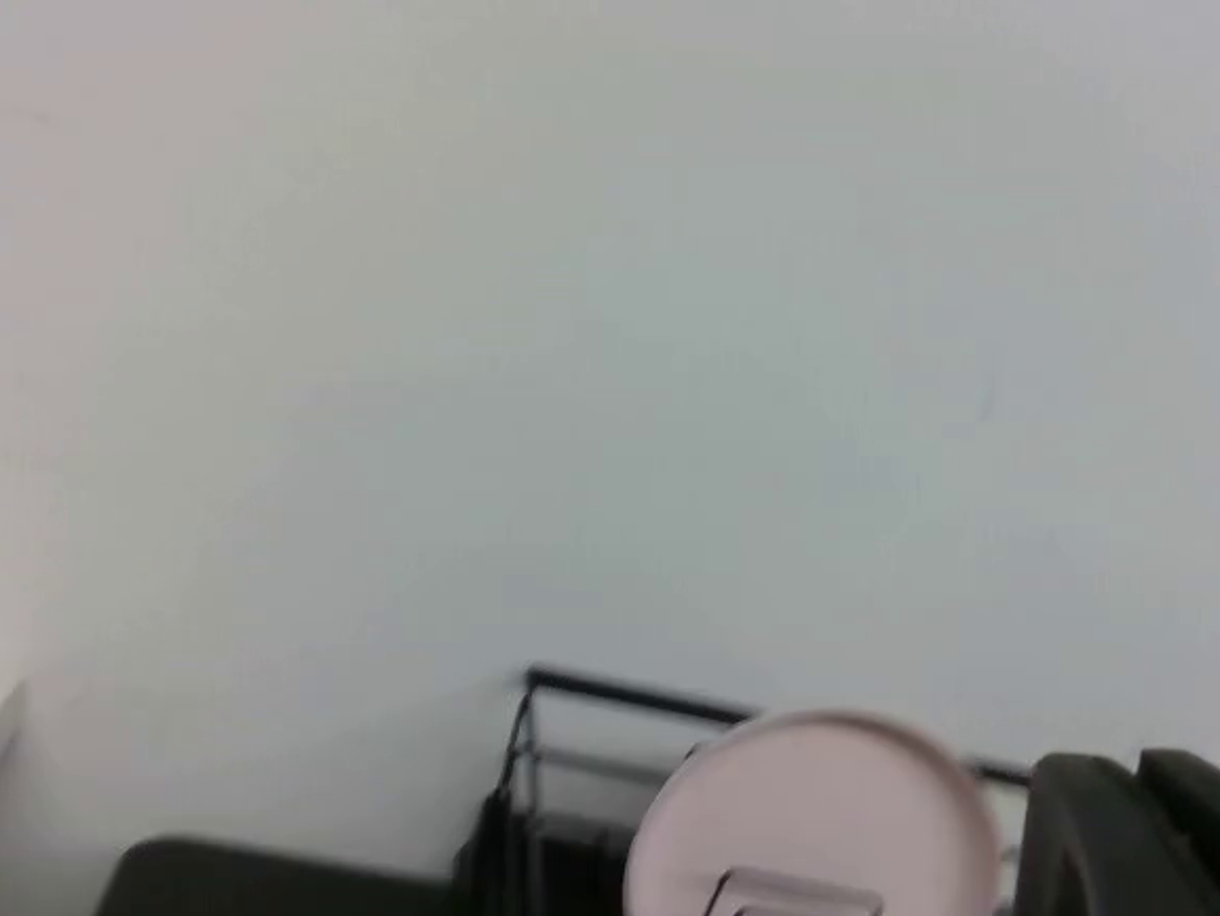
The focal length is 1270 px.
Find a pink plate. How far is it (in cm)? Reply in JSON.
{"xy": [851, 828], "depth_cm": 65.6}
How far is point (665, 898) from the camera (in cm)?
64.1
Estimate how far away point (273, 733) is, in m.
0.690
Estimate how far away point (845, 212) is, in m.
0.582
